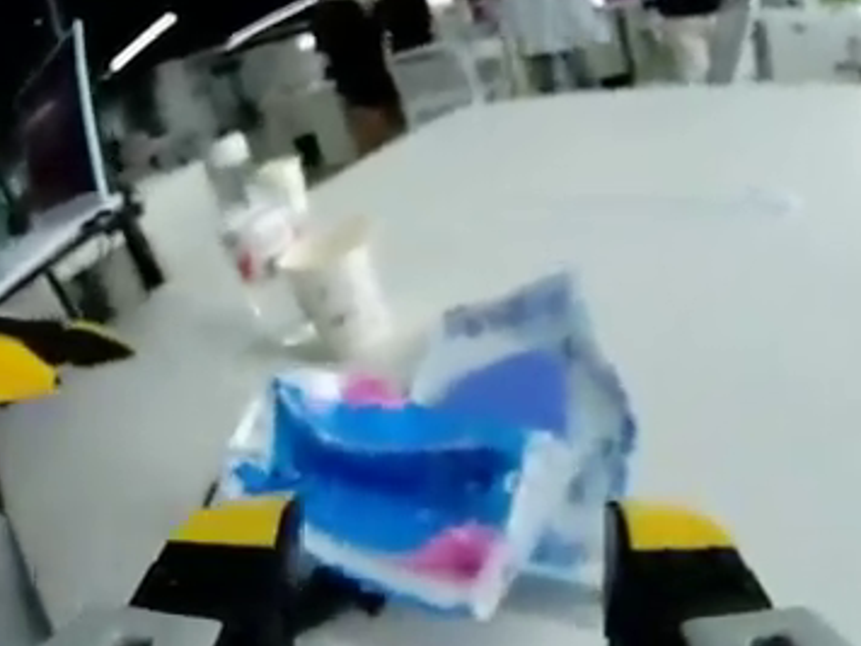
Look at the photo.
The white paper cup at x=332, y=279 is roughly 2.3 inches across.
End to end, the white paper cup at x=332, y=279 spans about 3.9 inches.
The distance from the camera to the white paper cup at x=332, y=279 is 13.6 inches.
